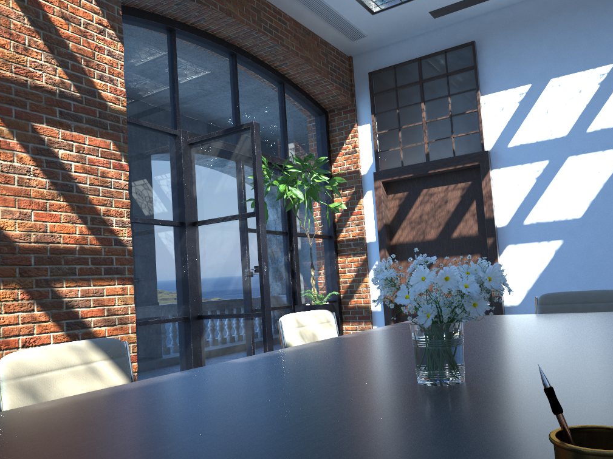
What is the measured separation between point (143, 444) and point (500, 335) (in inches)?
64.5

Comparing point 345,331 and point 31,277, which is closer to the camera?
point 31,277

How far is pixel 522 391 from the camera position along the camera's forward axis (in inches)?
42.2

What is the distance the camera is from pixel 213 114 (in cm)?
535

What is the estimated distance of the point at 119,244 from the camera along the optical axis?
364 cm

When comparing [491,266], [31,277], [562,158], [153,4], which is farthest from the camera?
[562,158]

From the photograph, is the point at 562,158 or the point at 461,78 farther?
the point at 461,78

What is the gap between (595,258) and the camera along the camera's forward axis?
17.7 feet

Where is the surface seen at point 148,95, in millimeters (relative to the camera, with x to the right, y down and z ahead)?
(-1355, -1147, 4661)

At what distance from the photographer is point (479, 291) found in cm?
114

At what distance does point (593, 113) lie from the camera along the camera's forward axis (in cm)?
551

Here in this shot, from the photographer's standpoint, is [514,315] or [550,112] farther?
[550,112]

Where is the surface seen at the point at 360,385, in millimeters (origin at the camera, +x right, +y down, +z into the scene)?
(128, 368, 1258)

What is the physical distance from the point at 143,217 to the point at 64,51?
1.44m

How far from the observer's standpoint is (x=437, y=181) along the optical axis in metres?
6.41

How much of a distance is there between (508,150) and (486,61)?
106cm

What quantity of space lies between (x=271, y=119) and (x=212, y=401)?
5260 millimetres

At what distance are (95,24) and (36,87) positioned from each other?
71 cm

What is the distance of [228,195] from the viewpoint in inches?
183

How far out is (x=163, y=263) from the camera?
15.0 ft

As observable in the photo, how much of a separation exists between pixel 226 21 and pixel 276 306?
2.90 meters

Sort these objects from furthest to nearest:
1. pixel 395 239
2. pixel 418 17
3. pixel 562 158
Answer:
1. pixel 395 239
2. pixel 418 17
3. pixel 562 158

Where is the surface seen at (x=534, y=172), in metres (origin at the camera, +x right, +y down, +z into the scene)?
(2.43, -0.61, 5.78)
